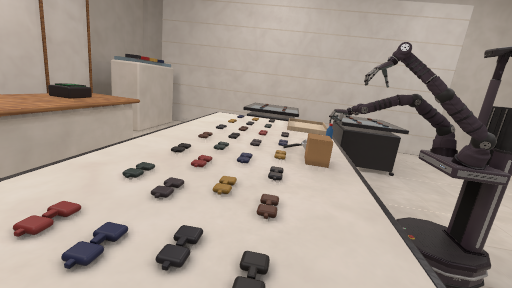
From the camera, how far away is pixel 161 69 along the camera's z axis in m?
5.422

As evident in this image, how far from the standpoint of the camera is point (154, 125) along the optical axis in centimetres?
547.9

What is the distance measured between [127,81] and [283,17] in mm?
3635

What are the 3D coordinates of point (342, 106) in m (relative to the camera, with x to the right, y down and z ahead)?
(2.052, -0.890, 5.809)

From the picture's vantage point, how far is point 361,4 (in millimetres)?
5283

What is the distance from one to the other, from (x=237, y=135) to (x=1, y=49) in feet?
12.080

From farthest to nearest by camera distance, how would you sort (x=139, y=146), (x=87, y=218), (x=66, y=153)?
(x=66, y=153)
(x=139, y=146)
(x=87, y=218)

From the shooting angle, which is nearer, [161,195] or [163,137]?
[161,195]

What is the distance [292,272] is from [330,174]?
0.838m

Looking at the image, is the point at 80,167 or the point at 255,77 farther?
the point at 255,77

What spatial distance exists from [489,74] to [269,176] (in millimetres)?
6788

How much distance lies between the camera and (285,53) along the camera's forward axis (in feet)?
18.859

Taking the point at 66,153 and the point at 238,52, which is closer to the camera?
the point at 66,153

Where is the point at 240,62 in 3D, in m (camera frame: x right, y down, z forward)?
(-0.377, -1.983, 5.957)

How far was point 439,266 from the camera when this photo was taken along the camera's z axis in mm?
1616

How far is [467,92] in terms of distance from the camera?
552.6 cm

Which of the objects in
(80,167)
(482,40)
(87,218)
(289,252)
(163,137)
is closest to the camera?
(289,252)

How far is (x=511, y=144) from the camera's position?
4.997 feet

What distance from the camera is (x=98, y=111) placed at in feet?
10.067

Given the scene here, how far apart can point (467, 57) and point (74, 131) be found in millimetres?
7399

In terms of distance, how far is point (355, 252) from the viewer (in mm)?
720

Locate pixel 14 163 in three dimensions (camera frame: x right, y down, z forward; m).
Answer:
(-2.174, 0.176, 2.204)

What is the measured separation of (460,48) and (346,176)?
19.097 ft
